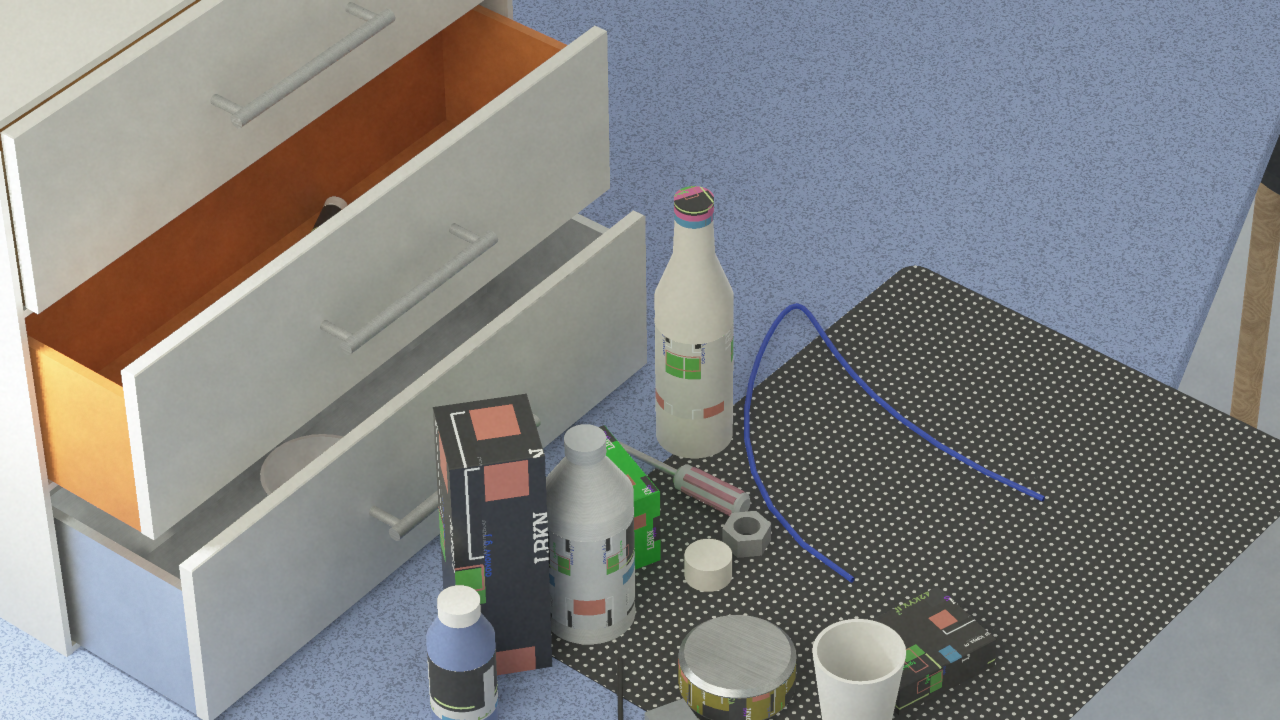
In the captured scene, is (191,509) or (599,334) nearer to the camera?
(191,509)

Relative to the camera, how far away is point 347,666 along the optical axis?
2833 mm

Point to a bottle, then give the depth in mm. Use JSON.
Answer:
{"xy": [694, 336], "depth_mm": 2924}

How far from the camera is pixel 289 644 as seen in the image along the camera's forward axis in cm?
282.3

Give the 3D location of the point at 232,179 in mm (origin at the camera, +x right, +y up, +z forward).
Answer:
(-302, 134, 2869)

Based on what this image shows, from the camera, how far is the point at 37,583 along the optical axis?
2.814 meters

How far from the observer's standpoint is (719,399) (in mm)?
2973

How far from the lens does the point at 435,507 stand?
111.83 inches

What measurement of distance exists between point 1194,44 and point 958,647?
831mm

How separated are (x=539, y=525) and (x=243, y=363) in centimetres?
23.8

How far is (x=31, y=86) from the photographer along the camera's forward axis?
2569 mm

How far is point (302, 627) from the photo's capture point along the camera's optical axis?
2.828 m

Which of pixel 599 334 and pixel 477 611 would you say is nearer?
pixel 477 611

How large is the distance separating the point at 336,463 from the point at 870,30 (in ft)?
2.855

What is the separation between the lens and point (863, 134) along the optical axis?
3325mm

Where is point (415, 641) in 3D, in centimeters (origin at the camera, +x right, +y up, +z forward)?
(-16.5, -20.7, 285.2)

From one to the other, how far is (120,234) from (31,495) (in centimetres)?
21.3

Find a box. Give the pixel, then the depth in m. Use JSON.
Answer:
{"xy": [937, 647], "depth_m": 2.800}
